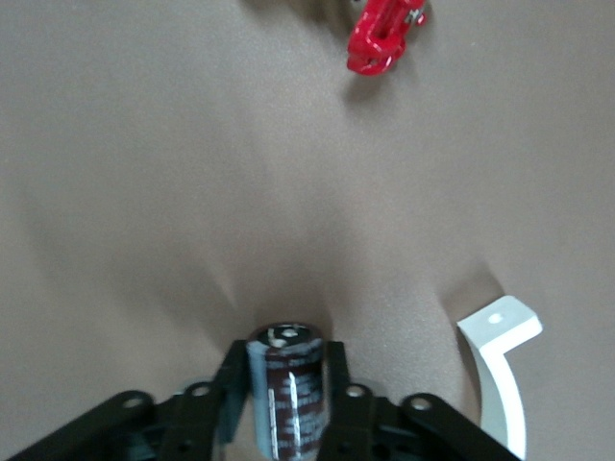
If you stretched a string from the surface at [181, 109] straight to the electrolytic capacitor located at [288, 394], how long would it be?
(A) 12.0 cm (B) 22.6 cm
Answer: A
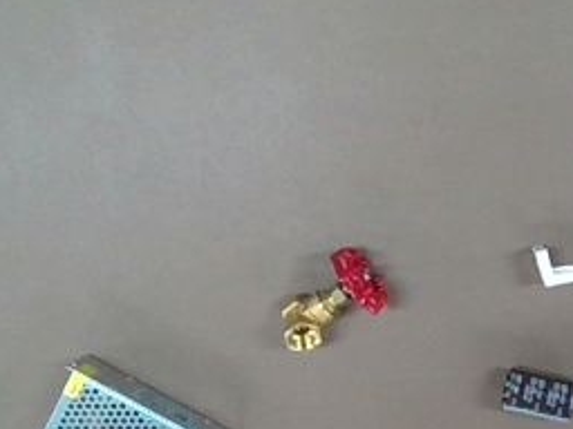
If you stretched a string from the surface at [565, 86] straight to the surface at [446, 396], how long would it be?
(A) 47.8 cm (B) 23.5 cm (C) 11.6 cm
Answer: B
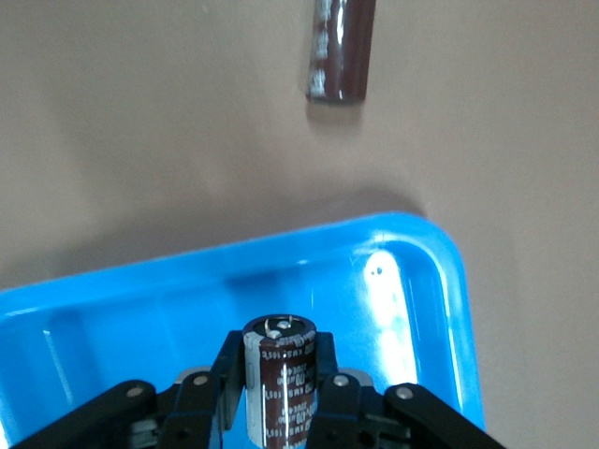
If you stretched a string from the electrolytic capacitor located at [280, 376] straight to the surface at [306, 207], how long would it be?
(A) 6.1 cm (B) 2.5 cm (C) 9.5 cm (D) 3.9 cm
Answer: C
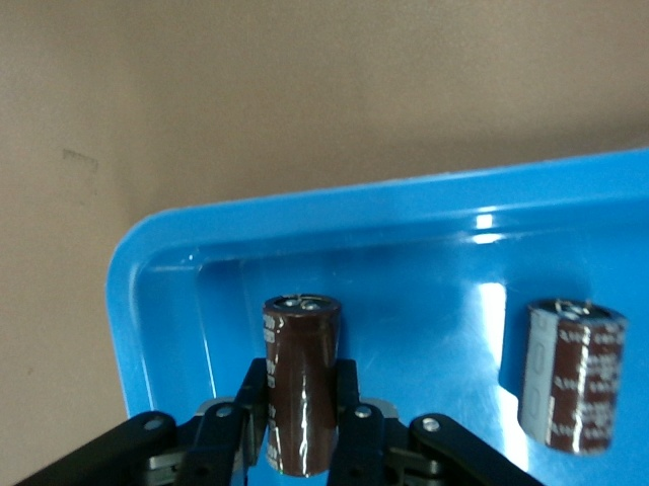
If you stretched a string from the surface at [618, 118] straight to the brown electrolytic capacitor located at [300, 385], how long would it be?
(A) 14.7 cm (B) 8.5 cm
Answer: A
